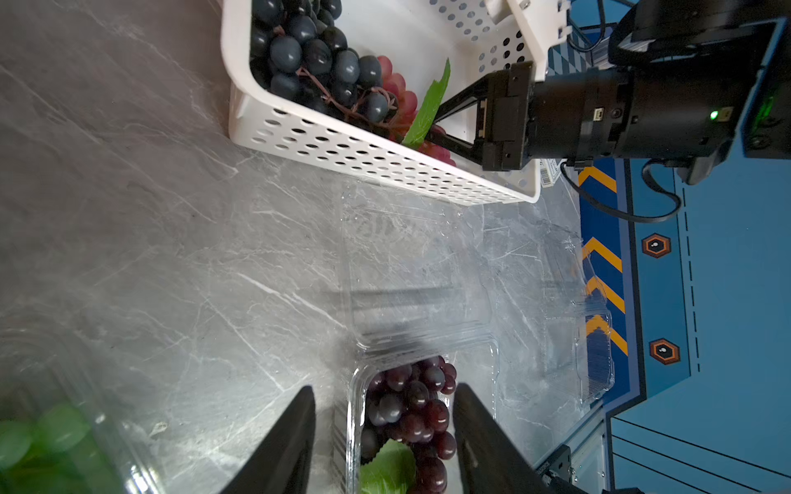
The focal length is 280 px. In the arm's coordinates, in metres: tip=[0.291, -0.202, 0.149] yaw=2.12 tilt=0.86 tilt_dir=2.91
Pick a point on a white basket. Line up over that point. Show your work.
White basket: at (418, 31)
Spot straight below the gripper: (269, 334)
Offset right in the image ≈ 0.146 m
Offset up in the image ≈ 0.290 m
Image right, in the arm's axes = (cos(yaw), sin(yaw)) = (cos(2.12), sin(2.12)) = (-0.522, 0.853)
Image up, in the arm's axes = (-sin(yaw), cos(yaw)) = (-0.853, -0.522)
Move = offset right * image right + offset up * image up = 0.146 * (-0.522, 0.853) + 0.290 * (-0.853, -0.522) = (-0.324, -0.027) m
Goal = tip + move = (0.291, -0.202) + (-0.324, -0.027) = (-0.033, -0.229) m
Distance to move = sqrt((-0.324)^2 + (-0.027)^2) = 0.325 m
Lined up to begin with (within 0.02 m)? 0.325 >= 0.02, so no
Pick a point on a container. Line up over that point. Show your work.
Container: at (80, 455)
Spot straight below the gripper: (269, 334)
Offset right in the image ≈ -0.089 m
Offset up in the image ≈ -0.044 m
Image right, in the arm's axes = (cos(yaw), sin(yaw)) = (cos(2.12), sin(2.12)) = (-0.522, 0.853)
Image up, in the arm's axes = (-sin(yaw), cos(yaw)) = (-0.853, -0.522)
Move = offset right * image right + offset up * image up = -0.089 * (-0.522, 0.853) + (-0.044) * (-0.853, -0.522) = (0.084, -0.053) m
Goal = tip + move = (0.291, -0.202) + (0.084, -0.053) = (0.375, -0.255) m
Distance to move = sqrt(0.084^2 + (-0.053)^2) = 0.099 m
Lined up to begin with (within 0.02 m)? 0.099 >= 0.02, so no
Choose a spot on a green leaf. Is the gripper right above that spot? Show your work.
Green leaf: at (424, 120)
Spot straight below the gripper: (269, 334)
Offset right in the image ≈ 0.090 m
Offset up in the image ≈ 0.150 m
Image right, in the arm's axes = (cos(yaw), sin(yaw)) = (cos(2.12), sin(2.12)) = (-0.522, 0.853)
Image up, in the arm's axes = (-sin(yaw), cos(yaw)) = (-0.853, -0.522)
Move = offset right * image right + offset up * image up = 0.090 * (-0.522, 0.853) + 0.150 * (-0.853, -0.522) = (-0.175, -0.002) m
Goal = tip + move = (0.291, -0.202) + (-0.175, -0.002) = (0.116, -0.204) m
Distance to move = sqrt((-0.175)^2 + (-0.002)^2) = 0.175 m
Lined up (within 0.02 m)? 0.175 >= 0.02, so no
